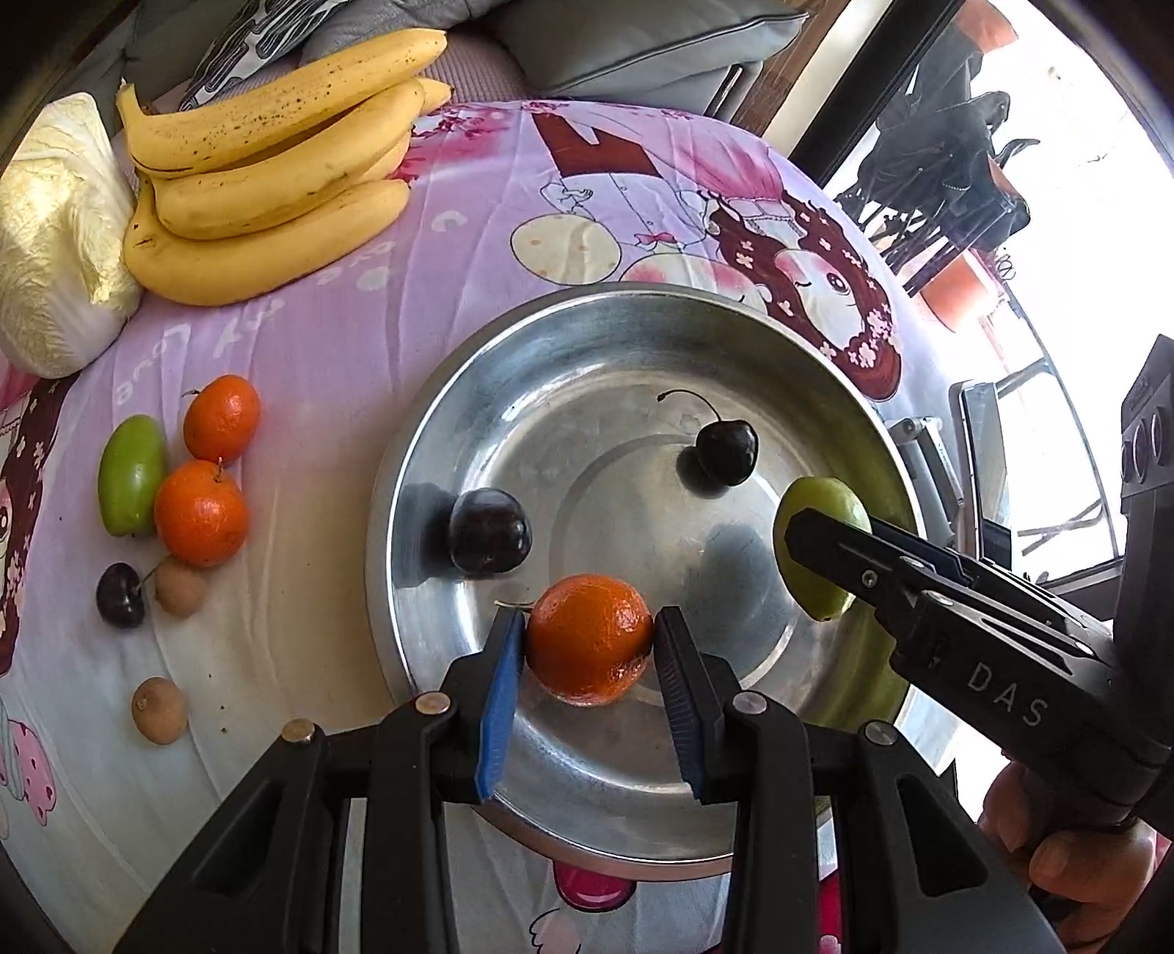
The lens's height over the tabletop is 0.16 m.
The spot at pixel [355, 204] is 0.02 m above the tabletop.
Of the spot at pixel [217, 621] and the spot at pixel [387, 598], the spot at pixel [387, 598] is higher.
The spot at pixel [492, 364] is 0.02 m above the tabletop.
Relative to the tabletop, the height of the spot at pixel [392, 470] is 0.03 m.
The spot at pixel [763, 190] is 0.00 m above the tabletop.
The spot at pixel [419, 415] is 0.03 m above the tabletop.
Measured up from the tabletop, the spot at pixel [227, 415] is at 0.02 m.
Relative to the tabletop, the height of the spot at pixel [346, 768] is 0.08 m.
